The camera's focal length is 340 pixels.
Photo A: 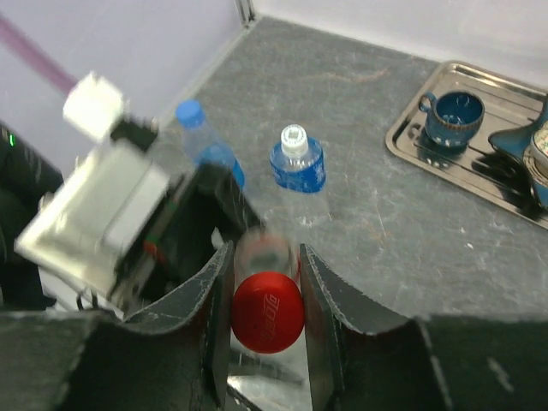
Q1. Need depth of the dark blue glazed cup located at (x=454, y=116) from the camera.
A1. 56.3 cm from the camera.

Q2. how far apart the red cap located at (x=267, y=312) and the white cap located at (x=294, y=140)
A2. approx 28.2 cm

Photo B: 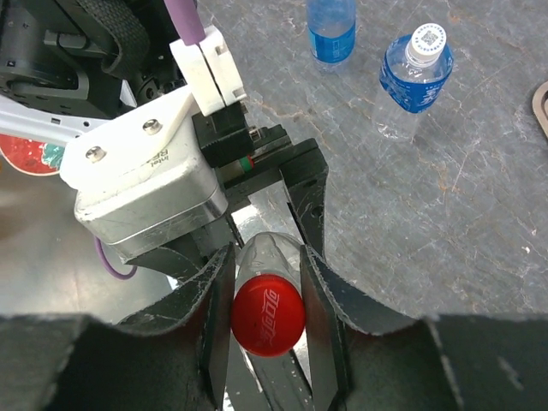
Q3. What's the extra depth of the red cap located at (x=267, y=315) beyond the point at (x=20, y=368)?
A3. The red cap located at (x=267, y=315) is 9.1 cm farther back.

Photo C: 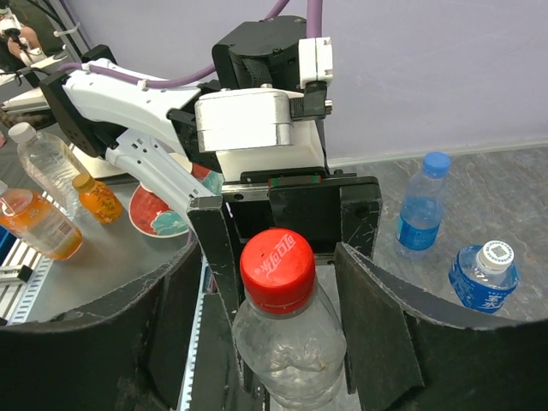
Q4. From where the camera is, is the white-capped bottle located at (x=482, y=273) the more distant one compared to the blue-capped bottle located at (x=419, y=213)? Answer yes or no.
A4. no

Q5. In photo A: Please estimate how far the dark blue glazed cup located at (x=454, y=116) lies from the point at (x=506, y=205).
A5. Roughly 16.8 cm.

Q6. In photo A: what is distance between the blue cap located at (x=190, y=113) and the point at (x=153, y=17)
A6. roughly 38.0 cm

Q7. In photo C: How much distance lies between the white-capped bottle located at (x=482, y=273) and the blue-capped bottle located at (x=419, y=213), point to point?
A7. Around 13.6 cm.

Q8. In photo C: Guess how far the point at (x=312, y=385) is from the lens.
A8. It's roughly 17.1 cm from the lens.

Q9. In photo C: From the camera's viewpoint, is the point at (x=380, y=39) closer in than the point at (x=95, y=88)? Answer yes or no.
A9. no

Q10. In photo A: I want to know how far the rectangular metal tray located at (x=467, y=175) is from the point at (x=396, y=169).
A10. Straight line: 11.1 cm.

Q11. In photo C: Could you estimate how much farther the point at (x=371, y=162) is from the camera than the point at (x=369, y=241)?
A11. I'd say 56.6 cm.

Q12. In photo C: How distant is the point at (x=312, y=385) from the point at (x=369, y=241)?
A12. It comes to 8.1 cm.

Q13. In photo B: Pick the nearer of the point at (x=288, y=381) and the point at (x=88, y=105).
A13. Looks like the point at (x=88, y=105).

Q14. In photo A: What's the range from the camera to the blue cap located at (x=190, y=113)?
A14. It's 40.4 cm away.

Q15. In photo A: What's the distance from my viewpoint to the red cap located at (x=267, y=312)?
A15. 12.3 cm, roughly.

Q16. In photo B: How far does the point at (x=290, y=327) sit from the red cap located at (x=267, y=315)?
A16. Around 1.0 cm, point to point.

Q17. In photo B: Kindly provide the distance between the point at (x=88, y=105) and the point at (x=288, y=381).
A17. That's roughly 44.4 cm.

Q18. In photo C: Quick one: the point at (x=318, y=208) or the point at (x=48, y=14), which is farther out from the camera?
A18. The point at (x=48, y=14) is the farther one.

